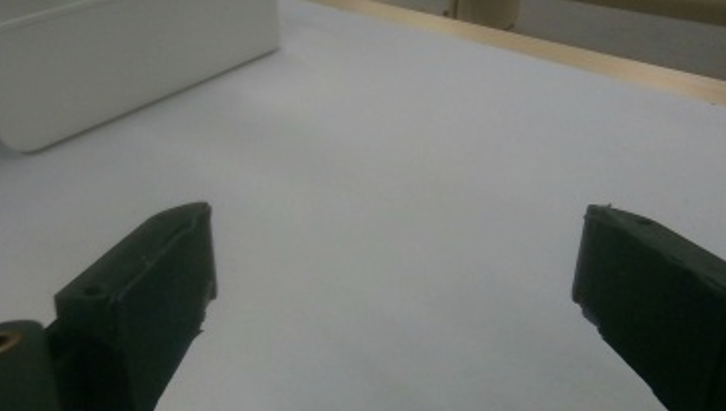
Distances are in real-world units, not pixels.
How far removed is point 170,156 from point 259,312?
16.4 cm

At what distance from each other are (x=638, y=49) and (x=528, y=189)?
208.3 cm

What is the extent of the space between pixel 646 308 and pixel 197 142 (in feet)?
1.049

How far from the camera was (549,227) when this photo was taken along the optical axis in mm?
253

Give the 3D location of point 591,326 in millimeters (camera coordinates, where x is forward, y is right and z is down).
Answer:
(206, 105, 56)

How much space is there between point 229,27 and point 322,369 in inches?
12.87

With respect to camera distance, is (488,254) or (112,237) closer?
(488,254)

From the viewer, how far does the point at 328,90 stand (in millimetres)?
389

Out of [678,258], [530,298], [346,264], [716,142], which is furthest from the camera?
[716,142]

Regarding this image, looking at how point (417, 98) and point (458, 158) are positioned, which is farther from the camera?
point (417, 98)

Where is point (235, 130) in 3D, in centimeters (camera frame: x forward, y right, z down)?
(34.5, -10.1, -6.0)

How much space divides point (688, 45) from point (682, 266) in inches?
93.39

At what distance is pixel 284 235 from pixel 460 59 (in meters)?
0.266

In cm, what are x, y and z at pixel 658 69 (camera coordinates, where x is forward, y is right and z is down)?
(40.8, 27.4, -12.6)

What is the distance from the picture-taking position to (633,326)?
0.084 m

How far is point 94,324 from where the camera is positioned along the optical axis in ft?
0.199

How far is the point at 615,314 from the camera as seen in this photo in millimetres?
88

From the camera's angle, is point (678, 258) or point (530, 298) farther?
point (530, 298)

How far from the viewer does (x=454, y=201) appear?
273mm

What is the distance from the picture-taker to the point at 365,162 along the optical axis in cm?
30.6

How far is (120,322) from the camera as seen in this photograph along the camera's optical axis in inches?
2.41

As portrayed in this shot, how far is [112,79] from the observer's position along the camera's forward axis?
1.126 feet

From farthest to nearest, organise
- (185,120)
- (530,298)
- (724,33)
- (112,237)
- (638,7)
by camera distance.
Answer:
(724,33)
(638,7)
(185,120)
(112,237)
(530,298)
